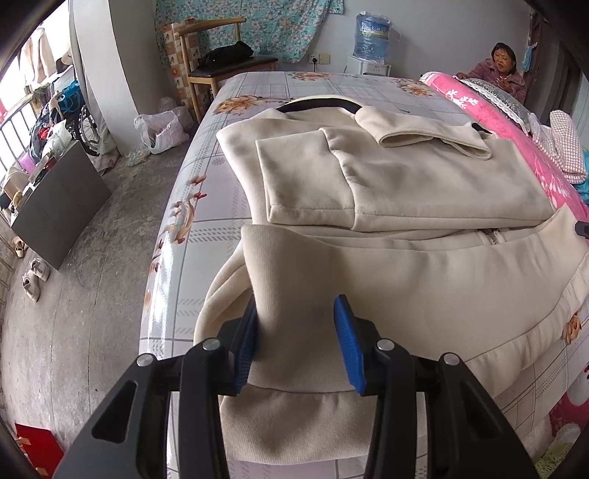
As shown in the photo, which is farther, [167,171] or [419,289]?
[167,171]

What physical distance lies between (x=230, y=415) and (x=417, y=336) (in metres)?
0.117

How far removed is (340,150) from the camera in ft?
0.625

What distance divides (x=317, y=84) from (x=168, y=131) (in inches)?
40.87

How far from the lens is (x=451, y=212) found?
15.6cm

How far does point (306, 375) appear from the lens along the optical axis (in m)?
0.108

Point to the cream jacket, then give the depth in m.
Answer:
[405,192], 0.178 m

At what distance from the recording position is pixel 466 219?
6.03 inches

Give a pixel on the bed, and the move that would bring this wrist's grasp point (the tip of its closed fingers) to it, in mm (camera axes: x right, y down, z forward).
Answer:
(257, 92), offset (-71, -334, 226)

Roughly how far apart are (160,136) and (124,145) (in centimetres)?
39.6

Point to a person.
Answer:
[504,70]

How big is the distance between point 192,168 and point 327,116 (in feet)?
0.585

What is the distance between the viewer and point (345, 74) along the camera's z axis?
46.9 centimetres

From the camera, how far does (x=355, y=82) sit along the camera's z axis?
416 mm

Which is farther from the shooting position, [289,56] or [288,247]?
[289,56]

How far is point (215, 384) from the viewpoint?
2.38 inches

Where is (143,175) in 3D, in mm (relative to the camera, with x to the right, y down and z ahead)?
(-826, -394, 992)

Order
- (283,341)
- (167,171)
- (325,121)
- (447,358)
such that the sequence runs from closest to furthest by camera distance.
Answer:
1. (447,358)
2. (283,341)
3. (325,121)
4. (167,171)

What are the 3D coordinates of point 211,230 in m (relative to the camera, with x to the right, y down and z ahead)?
(-0.067, -0.014, 0.174)

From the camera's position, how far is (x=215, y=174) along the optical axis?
21.3 centimetres
